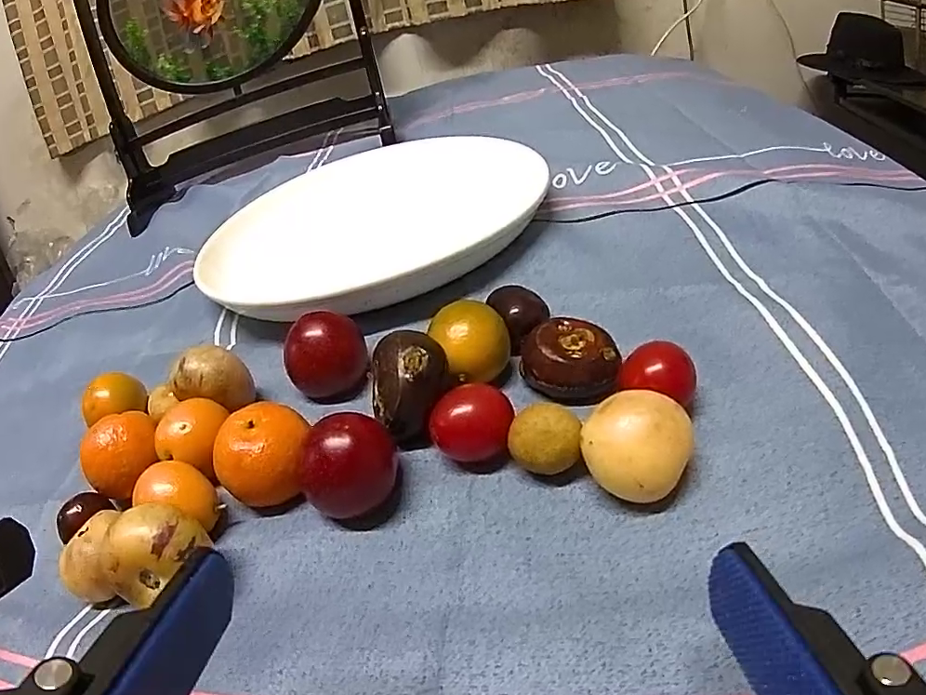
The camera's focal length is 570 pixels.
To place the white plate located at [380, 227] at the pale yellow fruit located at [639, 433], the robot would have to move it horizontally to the right in the image.
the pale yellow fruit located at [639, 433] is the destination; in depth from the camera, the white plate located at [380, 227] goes closer
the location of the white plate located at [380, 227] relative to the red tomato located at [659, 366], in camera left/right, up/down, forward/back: 0.138 meters to the left, 0.110 meters up and 0.202 meters forward
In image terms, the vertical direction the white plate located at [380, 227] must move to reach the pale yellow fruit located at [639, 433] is down.
